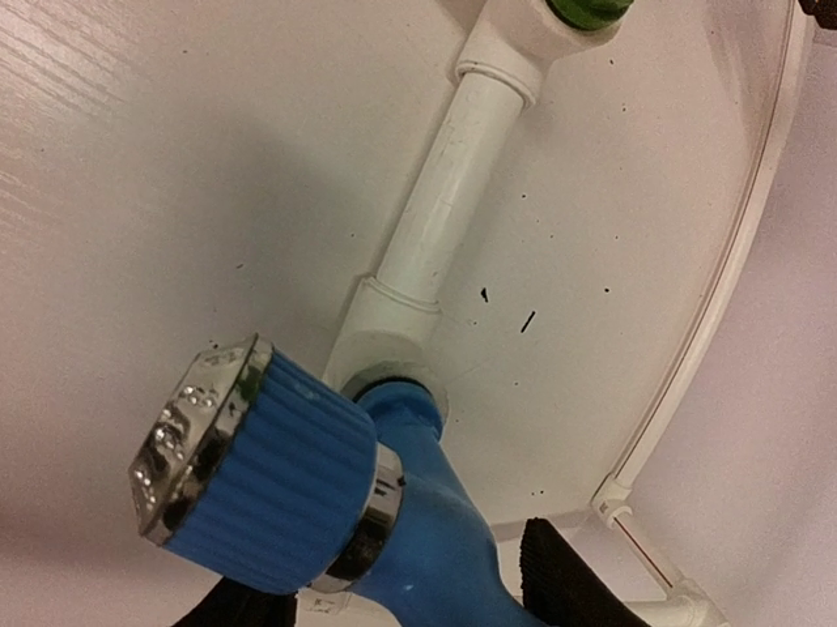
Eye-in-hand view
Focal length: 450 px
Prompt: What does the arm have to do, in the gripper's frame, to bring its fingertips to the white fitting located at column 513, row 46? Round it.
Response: Estimate: 3cm right, 11cm up and 10cm forward.

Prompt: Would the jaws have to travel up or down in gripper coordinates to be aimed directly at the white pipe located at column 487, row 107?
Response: Go up.

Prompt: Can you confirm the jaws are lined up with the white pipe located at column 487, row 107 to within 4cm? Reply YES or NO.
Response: NO

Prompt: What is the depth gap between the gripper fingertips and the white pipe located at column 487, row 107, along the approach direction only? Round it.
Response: The white pipe located at column 487, row 107: 10cm.

